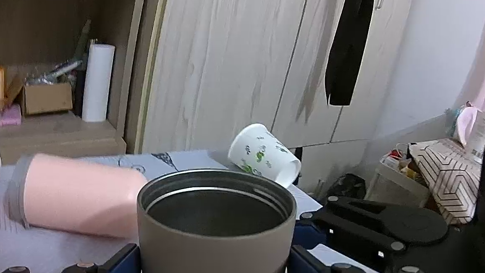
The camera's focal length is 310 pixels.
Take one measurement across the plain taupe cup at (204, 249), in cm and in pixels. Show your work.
Physical span: about 6.3 cm
Opposite edges: (141, 253), (290, 244)
Span in the image = sqrt((290 - 141)^2 + (253 - 244)^2) = 149 px
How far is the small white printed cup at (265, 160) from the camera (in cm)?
41.6
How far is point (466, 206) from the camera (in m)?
0.51
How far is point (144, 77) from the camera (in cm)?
59.5
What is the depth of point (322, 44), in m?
0.81
